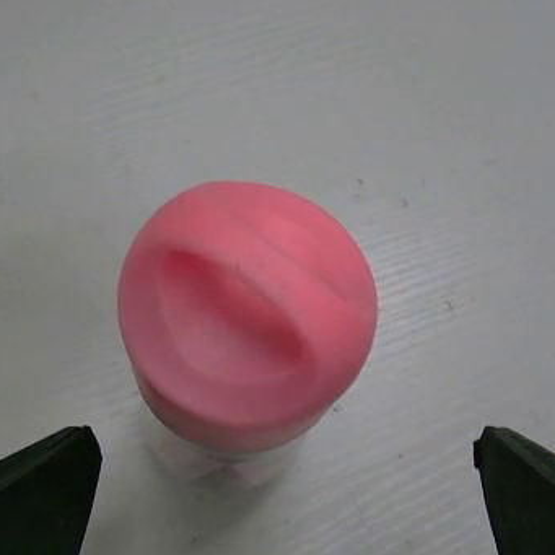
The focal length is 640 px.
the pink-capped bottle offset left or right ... left by 0.3 cm
